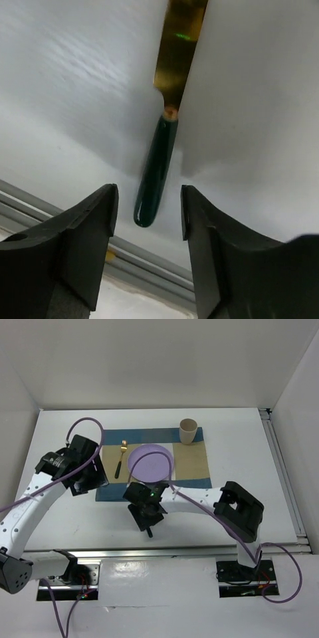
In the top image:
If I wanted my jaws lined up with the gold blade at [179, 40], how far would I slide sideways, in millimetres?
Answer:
Roughly 15 millimetres right.
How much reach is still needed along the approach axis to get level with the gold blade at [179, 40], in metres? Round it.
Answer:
0.03 metres along the approach axis.
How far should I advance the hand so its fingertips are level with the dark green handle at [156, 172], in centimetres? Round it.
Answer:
1 centimetre more.
